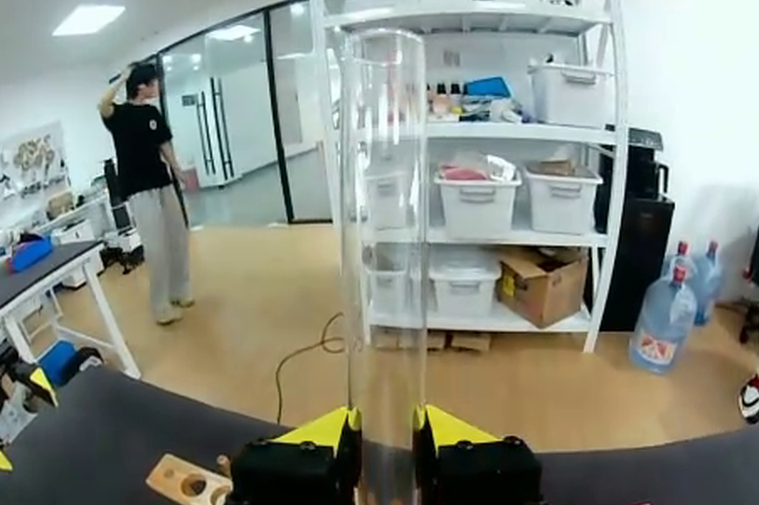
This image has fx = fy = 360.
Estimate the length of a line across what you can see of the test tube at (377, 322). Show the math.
True size ≈ 2.1 cm
Opposite edges: (345, 322), (424, 322)
Size in pixels = 424 - 345 = 79 px
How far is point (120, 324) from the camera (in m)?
2.021
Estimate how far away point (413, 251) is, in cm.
8.9
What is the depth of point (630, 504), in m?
0.229
